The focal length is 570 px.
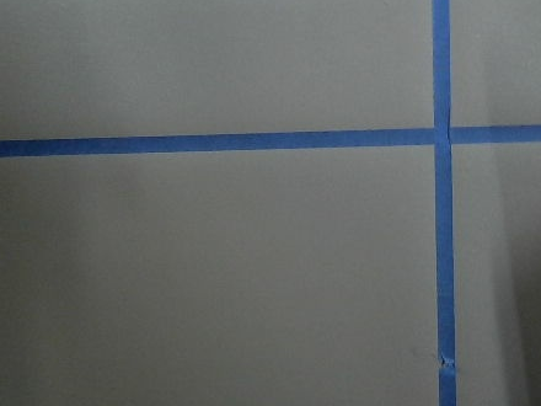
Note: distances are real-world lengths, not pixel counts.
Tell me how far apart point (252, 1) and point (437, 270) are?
0.637 feet

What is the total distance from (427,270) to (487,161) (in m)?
0.073

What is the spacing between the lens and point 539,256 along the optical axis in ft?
1.056

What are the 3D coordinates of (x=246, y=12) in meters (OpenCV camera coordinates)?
(-0.014, -0.114, 0.346)

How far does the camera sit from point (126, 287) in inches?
14.15

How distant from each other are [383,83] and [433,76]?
30 mm

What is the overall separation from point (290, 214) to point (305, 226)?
12mm

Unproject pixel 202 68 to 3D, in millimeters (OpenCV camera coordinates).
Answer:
(-41, -82, 351)

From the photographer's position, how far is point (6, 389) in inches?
14.60

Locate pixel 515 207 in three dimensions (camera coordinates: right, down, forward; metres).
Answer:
(0.143, 0.003, 0.324)

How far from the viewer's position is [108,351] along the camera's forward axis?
36.1 cm

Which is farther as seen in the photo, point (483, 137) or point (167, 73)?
point (167, 73)

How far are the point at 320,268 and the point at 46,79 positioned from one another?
0.206m

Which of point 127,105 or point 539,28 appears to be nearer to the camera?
point 539,28

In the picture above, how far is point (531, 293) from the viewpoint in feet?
1.058

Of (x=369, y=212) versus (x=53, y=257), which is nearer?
(x=369, y=212)

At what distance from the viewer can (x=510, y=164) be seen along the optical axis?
1.062 feet

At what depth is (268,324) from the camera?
346mm

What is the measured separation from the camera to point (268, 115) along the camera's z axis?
345 mm

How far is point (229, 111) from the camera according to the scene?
34.9cm

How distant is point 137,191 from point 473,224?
20.4cm
